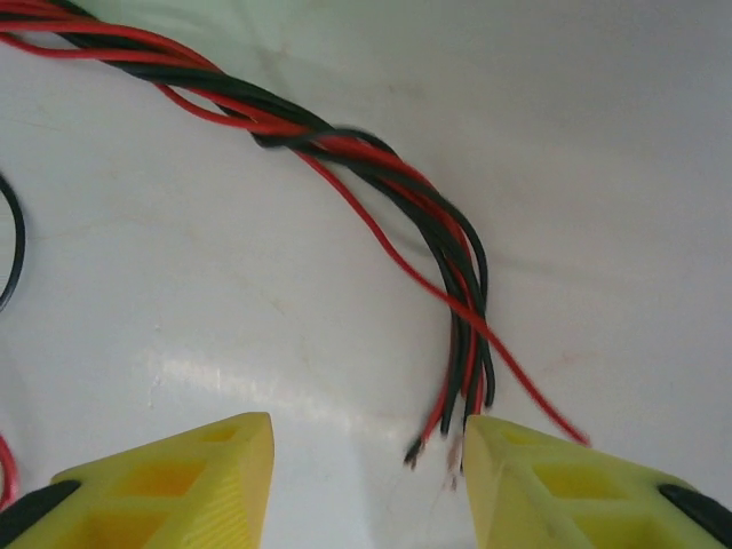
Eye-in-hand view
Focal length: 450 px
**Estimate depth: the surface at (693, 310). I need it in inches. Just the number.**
6.9

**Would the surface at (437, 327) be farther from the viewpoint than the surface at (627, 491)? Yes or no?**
Yes

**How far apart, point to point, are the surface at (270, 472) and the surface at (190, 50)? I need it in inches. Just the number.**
5.9

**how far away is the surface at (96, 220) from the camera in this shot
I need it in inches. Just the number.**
7.2

